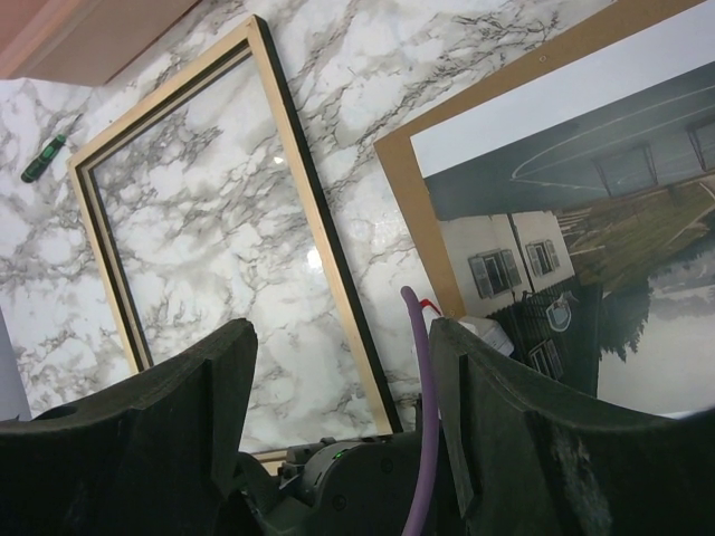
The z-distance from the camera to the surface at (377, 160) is 39.2 centimeters.
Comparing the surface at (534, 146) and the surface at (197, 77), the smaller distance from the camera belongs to the surface at (534, 146).
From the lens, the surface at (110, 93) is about 53.7 centimeters away.
